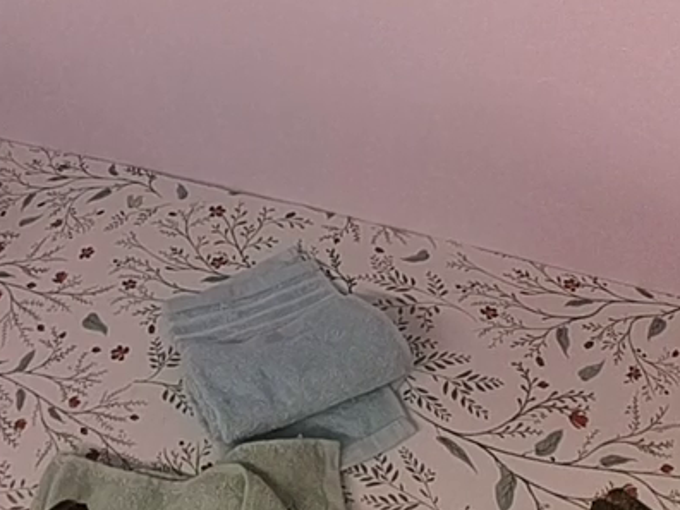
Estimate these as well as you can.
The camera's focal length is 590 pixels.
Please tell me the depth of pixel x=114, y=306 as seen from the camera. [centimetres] 52.0cm.
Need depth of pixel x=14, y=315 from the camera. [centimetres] 51.1cm.
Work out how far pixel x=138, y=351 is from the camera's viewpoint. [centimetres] 48.5cm.
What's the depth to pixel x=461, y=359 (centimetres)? 47.6cm.
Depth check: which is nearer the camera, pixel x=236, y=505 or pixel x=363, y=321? Pixel x=236, y=505.
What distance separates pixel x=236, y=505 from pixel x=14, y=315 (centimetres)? 31.6cm.
